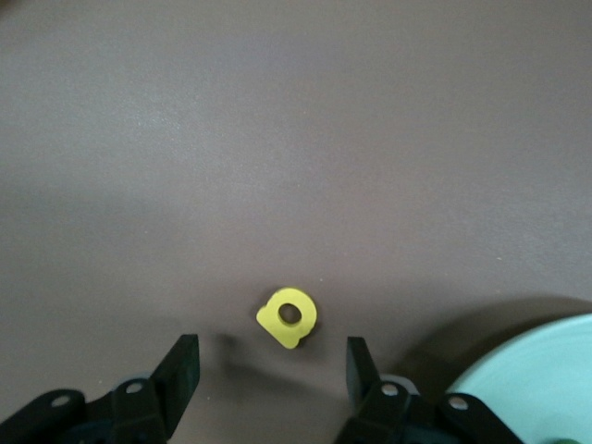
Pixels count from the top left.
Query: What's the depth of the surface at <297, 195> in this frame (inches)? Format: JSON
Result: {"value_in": 7.0}
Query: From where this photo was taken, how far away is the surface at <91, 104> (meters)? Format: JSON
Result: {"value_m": 0.180}
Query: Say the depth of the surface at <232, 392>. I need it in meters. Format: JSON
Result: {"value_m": 0.176}
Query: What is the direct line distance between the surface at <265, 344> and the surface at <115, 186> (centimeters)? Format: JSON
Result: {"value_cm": 10.9}
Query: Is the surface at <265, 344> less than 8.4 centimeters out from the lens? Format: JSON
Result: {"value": false}
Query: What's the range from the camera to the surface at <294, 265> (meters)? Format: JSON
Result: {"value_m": 0.176}
